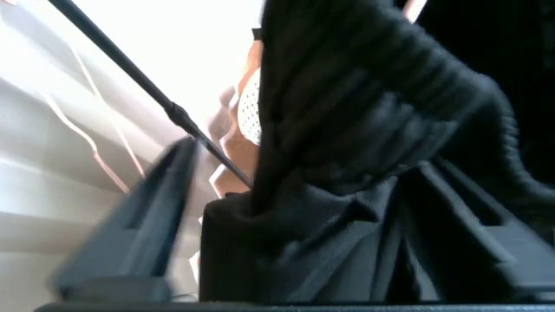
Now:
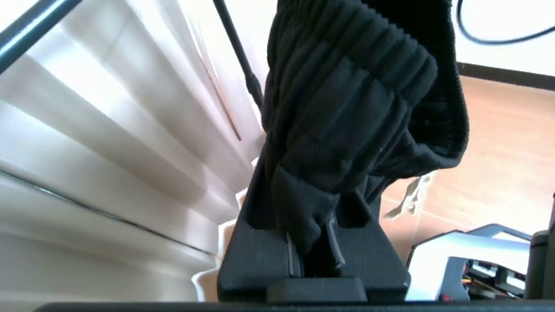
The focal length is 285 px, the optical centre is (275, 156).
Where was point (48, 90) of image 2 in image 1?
out of view
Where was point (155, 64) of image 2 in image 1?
[45, 119]
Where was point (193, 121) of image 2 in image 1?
[124, 165]
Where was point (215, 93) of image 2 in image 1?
[142, 123]
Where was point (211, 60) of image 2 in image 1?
[123, 89]
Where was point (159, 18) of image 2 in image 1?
[29, 60]
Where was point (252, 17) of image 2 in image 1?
[160, 26]
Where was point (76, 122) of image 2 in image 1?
out of view
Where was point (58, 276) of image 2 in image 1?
out of view
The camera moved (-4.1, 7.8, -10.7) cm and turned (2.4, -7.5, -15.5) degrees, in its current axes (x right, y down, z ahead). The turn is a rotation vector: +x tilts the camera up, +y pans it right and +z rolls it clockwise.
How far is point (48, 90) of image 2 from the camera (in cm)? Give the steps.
Same point in image 1: out of view, so can't triangulate
Estimated depth ≈ 53.5 cm
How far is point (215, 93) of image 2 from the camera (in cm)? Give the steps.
Same point in image 1: (142, 123)
Lens distortion: small
Corrected for the turn = (142, 123) rotated by (-2.4, 7.5, 15.5) degrees = (196, 109)
Shift in x = 196 - 215 = -19 px
Pixels from centre = 196 - 275 = -79 px
Depth = (focal length · move right - pixels from centre · move ahead) / shift = (285 · (-4.1) - (-79) · (-10.7)) / (-19) = (-1168.5 - 845.3) / (-19) = -2013.8 / (-19) = 106.0 cm
